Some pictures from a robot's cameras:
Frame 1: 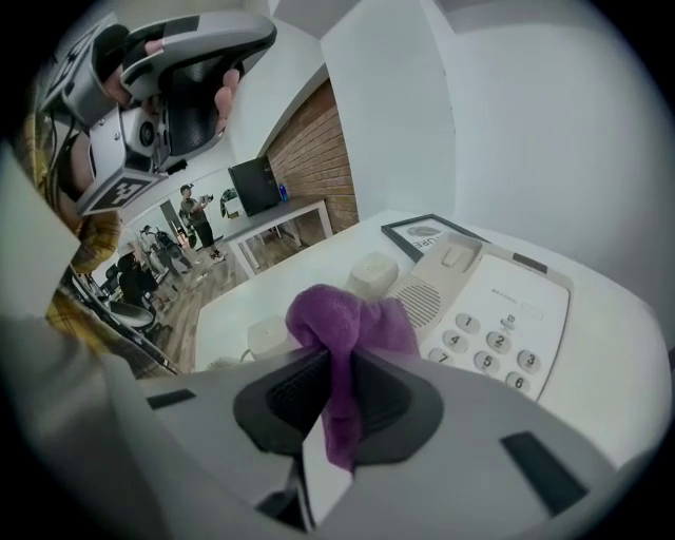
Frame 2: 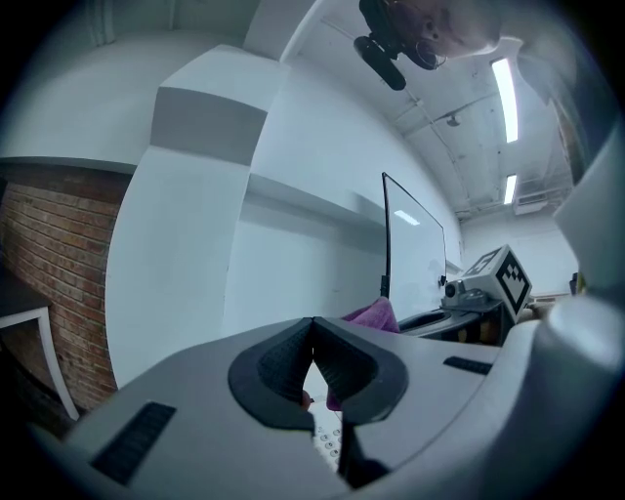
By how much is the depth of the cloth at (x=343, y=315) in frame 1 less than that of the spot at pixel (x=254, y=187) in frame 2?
0.504 metres
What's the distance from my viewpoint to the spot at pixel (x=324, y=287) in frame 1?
0.114 metres
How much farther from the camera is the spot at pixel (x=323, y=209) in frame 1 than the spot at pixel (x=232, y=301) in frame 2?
0.695 metres
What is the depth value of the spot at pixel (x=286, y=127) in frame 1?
1.089 metres
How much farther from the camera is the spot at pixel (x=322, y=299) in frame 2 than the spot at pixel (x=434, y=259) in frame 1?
0.615 metres
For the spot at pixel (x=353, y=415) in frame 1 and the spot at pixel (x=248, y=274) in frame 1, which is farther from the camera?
the spot at pixel (x=248, y=274) in frame 1
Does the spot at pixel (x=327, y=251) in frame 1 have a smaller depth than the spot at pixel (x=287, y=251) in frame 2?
yes
